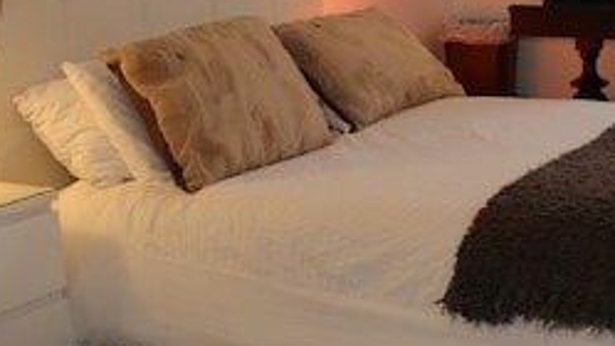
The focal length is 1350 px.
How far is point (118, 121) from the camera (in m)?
3.545
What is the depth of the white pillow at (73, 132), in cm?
363.3
